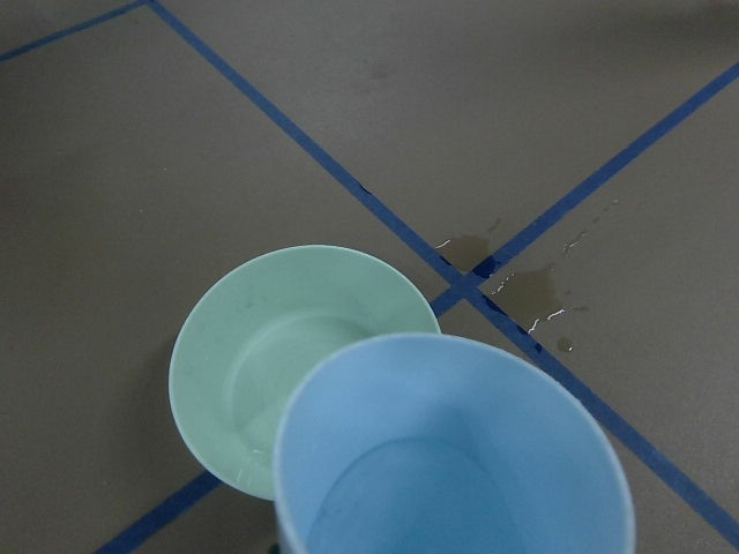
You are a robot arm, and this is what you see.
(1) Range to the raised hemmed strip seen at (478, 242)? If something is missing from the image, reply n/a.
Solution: n/a
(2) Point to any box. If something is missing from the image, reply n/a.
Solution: n/a
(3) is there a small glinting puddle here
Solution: yes
